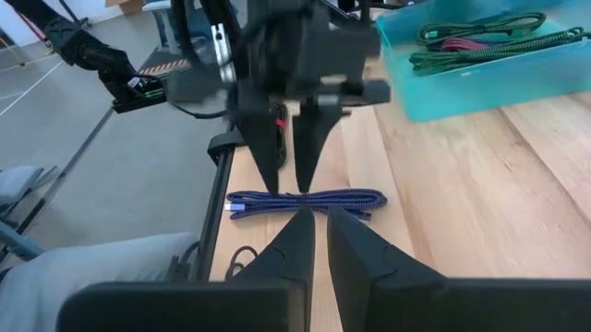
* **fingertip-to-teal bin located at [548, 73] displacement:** 10.1 in right, 1.6 in up and 9.1 in forward
